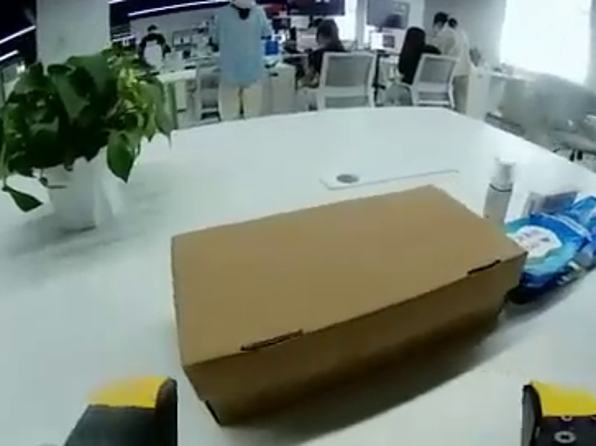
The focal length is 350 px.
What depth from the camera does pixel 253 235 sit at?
12.42 inches

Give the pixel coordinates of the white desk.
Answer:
[7, 340]

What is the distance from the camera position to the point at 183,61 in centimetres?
465.0

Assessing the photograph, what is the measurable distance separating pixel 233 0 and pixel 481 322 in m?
2.708

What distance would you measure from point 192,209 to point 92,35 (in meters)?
5.317

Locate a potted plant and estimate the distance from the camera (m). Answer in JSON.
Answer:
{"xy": [73, 135], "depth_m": 0.416}

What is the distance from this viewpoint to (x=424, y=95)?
282.5 cm

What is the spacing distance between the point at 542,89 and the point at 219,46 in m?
3.834

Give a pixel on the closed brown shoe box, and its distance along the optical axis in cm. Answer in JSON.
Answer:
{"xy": [335, 289], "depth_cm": 24.8}

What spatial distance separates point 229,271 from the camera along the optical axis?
0.273 m

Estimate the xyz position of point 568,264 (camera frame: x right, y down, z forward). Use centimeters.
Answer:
(32.4, 5.1, 32.2)

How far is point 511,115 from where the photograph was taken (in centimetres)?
379.3

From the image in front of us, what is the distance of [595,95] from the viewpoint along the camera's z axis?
2.826 meters

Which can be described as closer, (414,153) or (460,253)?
(460,253)

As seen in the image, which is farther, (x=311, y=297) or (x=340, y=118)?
(x=340, y=118)

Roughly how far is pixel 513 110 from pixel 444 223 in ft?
15.106

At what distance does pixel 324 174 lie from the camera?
66.4 cm

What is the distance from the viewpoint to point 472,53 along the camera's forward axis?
10.353ft

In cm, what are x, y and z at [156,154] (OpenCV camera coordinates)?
(-37.2, -17.4, 83.9)

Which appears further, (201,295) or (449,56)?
(449,56)
